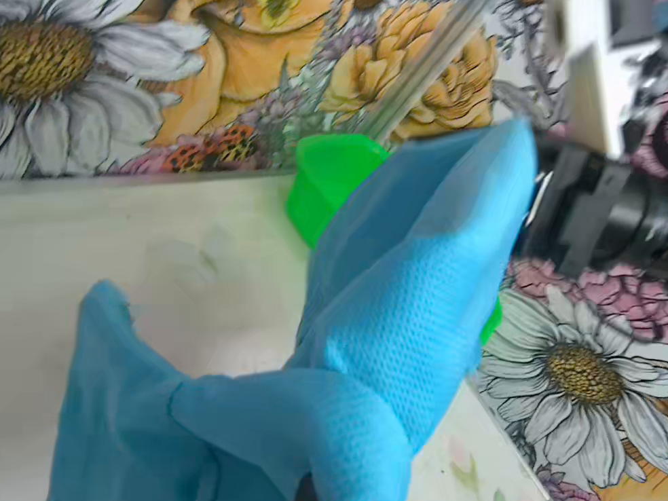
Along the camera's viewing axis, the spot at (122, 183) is 22 inches out.
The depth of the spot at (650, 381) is 26 inches.
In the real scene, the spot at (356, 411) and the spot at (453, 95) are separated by 30 inches, point to point.
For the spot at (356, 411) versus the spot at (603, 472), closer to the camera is the spot at (356, 411).
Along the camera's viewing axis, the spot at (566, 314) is 28 inches out.
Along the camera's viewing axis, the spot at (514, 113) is 28 inches out.
